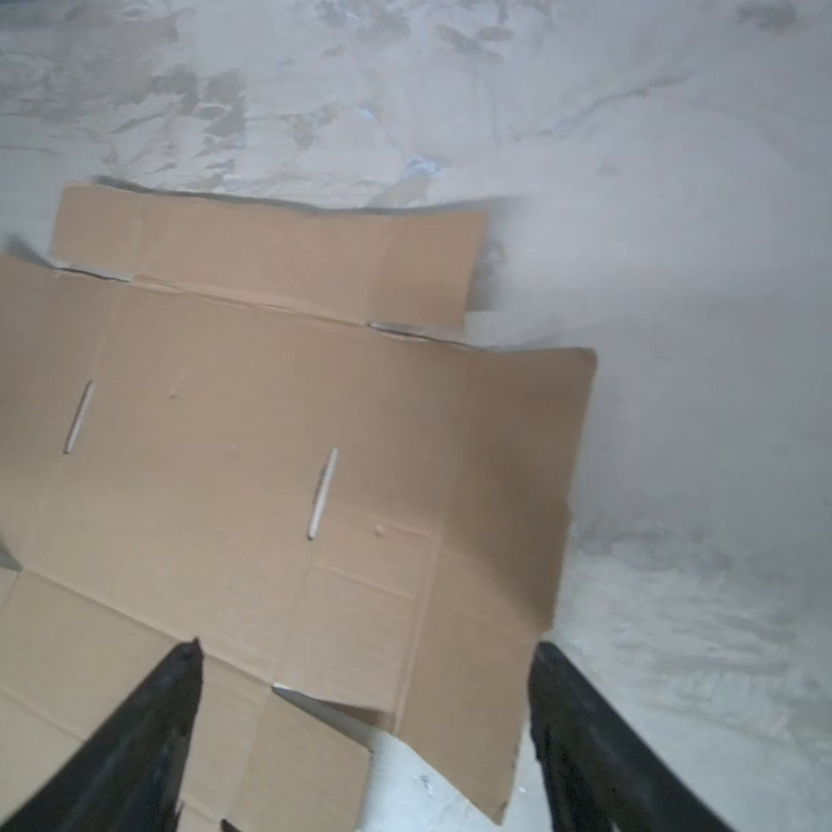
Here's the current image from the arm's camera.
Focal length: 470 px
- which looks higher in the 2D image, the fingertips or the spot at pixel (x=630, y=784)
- The fingertips
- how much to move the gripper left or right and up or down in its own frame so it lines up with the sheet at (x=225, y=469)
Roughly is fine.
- 6 centimetres left, 4 centimetres down
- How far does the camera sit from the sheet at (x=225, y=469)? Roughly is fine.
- Approx. 23 centimetres
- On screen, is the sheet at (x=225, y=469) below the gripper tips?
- No
